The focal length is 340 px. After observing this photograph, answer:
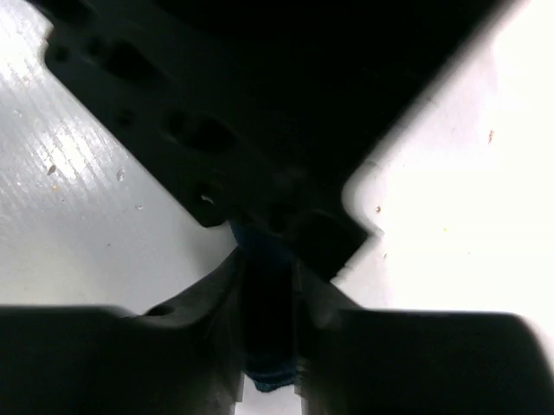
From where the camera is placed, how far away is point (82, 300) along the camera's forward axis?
13.9cm

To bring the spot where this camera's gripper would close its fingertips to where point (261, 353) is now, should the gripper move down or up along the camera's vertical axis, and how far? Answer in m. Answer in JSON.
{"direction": "down", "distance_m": 0.036}

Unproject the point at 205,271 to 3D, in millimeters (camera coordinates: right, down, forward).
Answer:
(-35, 29, 151)

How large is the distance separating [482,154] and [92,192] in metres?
0.189

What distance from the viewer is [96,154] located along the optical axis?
13.2cm

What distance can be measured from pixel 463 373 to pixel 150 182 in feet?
0.433

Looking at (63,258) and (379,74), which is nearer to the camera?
(379,74)

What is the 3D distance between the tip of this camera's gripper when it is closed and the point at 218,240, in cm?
2.4

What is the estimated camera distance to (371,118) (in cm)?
4.1

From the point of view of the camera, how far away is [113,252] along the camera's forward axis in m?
0.140

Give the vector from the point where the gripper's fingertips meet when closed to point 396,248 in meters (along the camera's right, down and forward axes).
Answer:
(0.063, 0.004, 0.027)

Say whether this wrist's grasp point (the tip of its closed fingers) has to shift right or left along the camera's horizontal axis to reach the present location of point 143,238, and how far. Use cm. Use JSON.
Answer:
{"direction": "left", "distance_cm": 5.4}

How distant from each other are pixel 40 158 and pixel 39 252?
0.121 feet

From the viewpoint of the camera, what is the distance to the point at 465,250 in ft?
0.619

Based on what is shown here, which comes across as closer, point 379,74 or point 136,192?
point 379,74

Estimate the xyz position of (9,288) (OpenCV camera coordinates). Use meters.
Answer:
(-0.107, 0.032, 0.131)

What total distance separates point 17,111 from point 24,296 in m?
0.071

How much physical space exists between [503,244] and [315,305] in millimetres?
167

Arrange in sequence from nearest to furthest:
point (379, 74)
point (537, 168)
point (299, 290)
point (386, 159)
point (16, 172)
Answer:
point (379, 74) < point (299, 290) < point (16, 172) < point (386, 159) < point (537, 168)

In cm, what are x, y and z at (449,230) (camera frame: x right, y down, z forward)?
(9.0, 1.3, 18.4)

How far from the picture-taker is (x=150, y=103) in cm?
5.4

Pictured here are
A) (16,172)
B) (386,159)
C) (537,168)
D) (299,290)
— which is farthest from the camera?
(537,168)

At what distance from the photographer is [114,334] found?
1.56 inches

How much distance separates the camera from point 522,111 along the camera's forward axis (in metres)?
0.183

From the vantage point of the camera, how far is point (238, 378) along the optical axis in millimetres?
114

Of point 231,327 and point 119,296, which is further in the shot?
point 119,296

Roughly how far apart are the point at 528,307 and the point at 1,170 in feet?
0.923
